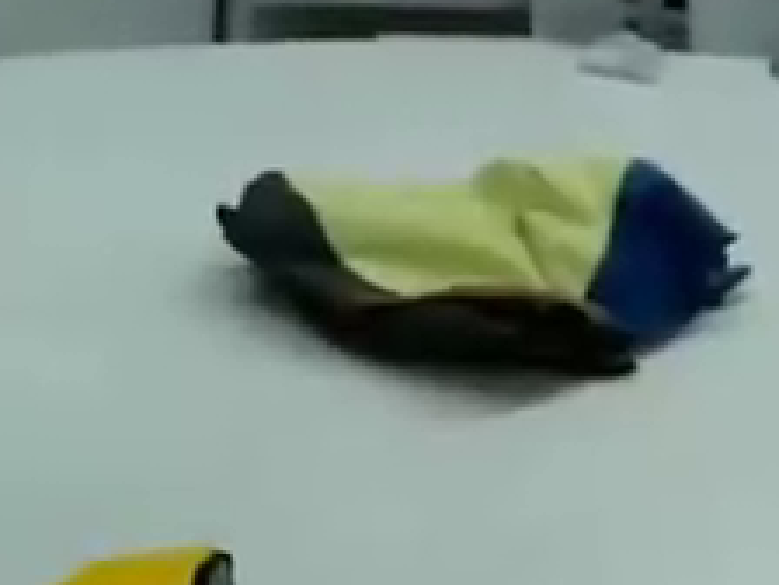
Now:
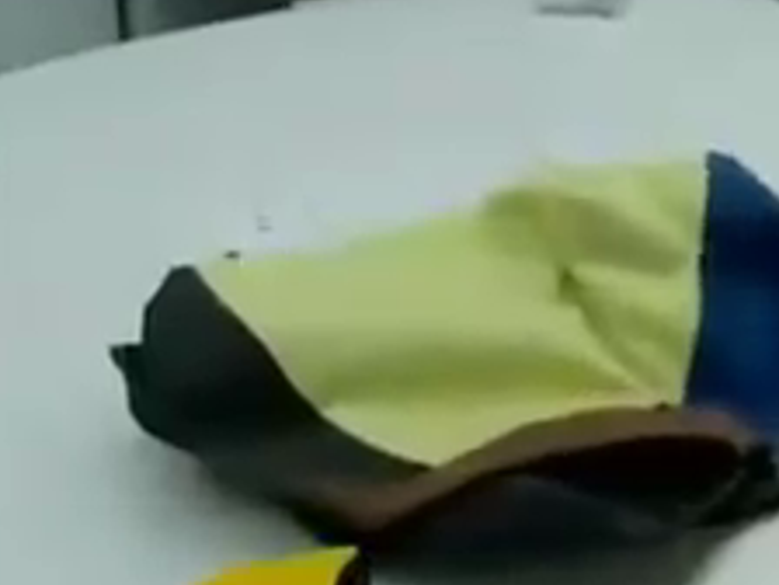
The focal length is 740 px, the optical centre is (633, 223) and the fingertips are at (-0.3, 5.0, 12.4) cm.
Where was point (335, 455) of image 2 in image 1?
[342, 278]
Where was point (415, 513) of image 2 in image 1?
[380, 307]
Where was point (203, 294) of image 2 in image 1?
[286, 186]
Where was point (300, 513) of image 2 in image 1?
[311, 321]
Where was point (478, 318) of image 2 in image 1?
[456, 231]
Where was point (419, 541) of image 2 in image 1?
[380, 329]
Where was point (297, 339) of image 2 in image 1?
[339, 220]
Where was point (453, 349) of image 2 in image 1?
[435, 244]
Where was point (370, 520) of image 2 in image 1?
[351, 309]
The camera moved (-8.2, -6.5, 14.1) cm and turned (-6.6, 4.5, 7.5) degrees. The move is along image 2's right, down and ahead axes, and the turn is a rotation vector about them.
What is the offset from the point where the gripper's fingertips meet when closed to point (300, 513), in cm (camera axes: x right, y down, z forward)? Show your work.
In image 1: (311, 321)
Lens distortion: too large to triangulate
Depth ≈ 22.0 cm
Right of the camera ≈ -11.3 cm
Down from the camera ≈ 9.9 cm
From the fingertips = (right, down, depth) - fingertips = (-11.3, 9.9, 22.0) - (-0.3, 5.0, 12.4) = (-11.0, 4.9, 9.6) cm
If I closed now, would that point be between the fingertips? no
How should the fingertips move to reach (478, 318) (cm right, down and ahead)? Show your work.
In image 1: (456, 231)
Lens distortion: small
With the camera's turn undone = (456, 231) rotated by (6.6, -4.5, -7.5) degrees = (390, 172)
Disparity in y = 172 - 318 = -146 px
Pixels from centre = 172 - 223 = -51 px
Depth = (focal length × move down - pixels from centre × move ahead) / disparity = (740 × (-6.5) - (-51) × 14.1) / (-146) = (-4810 - (-719.1)) / (-146) = -4090.9 / (-146) = 28.0 cm
Right of the camera ≈ -6.0 cm
Down from the camera ≈ 3.7 cm
From the fingertips = (right, down, depth) - fingertips = (-6.0, 3.7, 28.0) - (-0.3, 5.0, 12.4) = (-5.7, -1.3, 15.6) cm
If I closed now, would that point be between the fingertips? no
